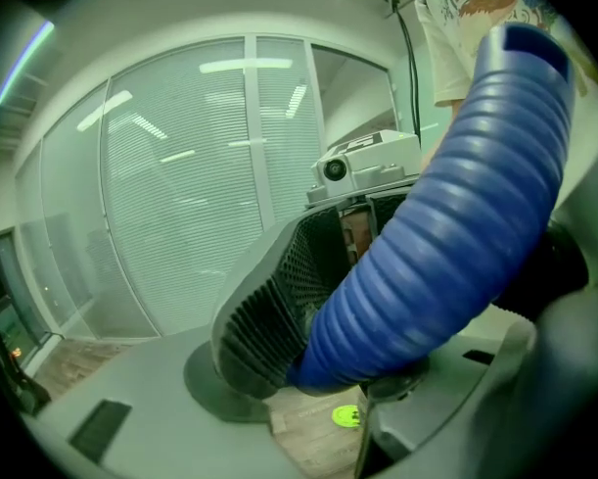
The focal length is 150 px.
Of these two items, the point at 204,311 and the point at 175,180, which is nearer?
the point at 175,180

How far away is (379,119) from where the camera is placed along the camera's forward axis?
1907 mm

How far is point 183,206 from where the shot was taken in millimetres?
853

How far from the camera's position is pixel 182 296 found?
0.979 meters

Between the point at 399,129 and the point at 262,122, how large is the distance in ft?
4.687

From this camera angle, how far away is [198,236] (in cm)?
92.0

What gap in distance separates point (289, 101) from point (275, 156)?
45.0 cm

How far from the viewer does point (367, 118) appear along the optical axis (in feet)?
6.699

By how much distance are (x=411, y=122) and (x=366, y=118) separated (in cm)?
146.4

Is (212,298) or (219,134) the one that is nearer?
(219,134)

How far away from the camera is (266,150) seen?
2.978ft

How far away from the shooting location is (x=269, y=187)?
0.981 metres

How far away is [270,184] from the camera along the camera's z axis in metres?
0.979

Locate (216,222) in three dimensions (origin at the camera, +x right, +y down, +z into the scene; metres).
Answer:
(-0.560, -0.112, 0.935)

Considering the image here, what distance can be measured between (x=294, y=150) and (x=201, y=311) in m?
1.478

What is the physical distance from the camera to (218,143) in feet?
2.654

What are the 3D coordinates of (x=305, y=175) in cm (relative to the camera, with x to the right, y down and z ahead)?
(4.8, -46.9, 103.3)

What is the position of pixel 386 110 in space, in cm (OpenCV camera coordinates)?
(133.5, -202.4, 163.0)

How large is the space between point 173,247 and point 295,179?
3.301ft

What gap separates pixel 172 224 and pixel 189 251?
22.1cm

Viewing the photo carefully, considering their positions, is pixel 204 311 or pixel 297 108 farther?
pixel 204 311
